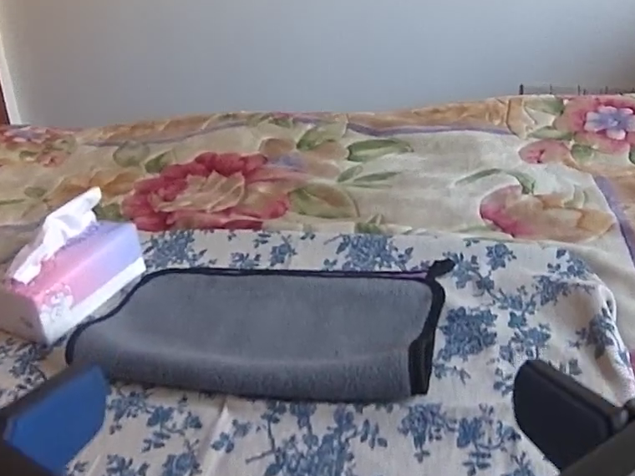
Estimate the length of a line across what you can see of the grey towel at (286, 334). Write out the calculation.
Actual span: about 30.2 cm
Edge pixels: (71, 340), (436, 331)
Span in pixels = sqrt((436 - 71)^2 + (340 - 331)^2) = 365 px
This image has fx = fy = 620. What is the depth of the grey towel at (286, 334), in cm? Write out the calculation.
Distance = focal length * actual span / span in pixels = 620 * 30.2 / 365 = 51.3 cm
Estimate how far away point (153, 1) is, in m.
1.830
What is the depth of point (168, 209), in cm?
86.1
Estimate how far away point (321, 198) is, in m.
0.841
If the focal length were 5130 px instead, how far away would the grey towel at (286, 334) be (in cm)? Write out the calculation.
Distance = focal length * actual span / span in pixels = 5130 * 30.2 / 365 = 424.5 cm
